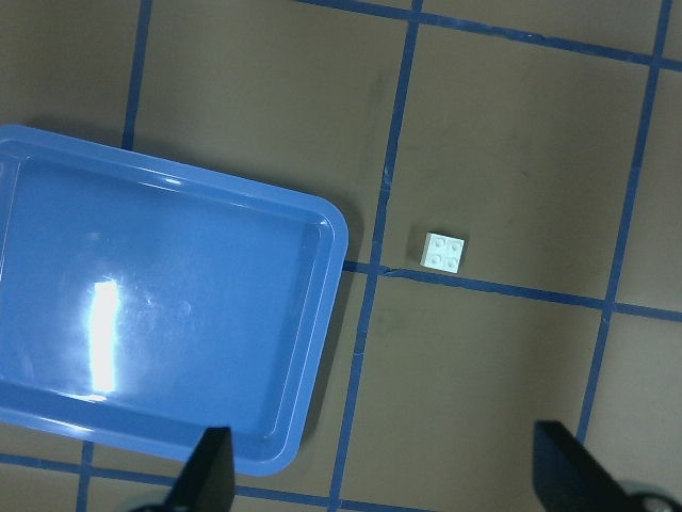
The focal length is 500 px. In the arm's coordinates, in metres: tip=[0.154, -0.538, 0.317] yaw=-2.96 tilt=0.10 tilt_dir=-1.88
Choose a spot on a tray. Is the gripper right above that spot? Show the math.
Tray: pixel (168, 287)
Where the gripper would land: (341, 307)
Error right in the picture ~ -0.165 m
Error up in the picture ~ 0.023 m
Picture right, in the arm's axes = (cos(yaw), sin(yaw)) = (cos(-2.96), sin(-2.96)) = (-0.984, -0.181)
Picture up, in the arm's axes = (-sin(yaw), cos(yaw)) = (0.181, -0.984)
Move = error right * picture right + error up * picture up = -0.165 * (-0.984, -0.181) + 0.023 * (0.181, -0.984) = (0.167, 0.007) m
Target = tip + move = (0.154, -0.538) + (0.167, 0.007) = (0.321, -0.531) m
Distance to move = sqrt(0.167**2 + 0.007**2) = 0.167 m
Lined up (within 0.02 m)? 0.167 >= 0.02, so no
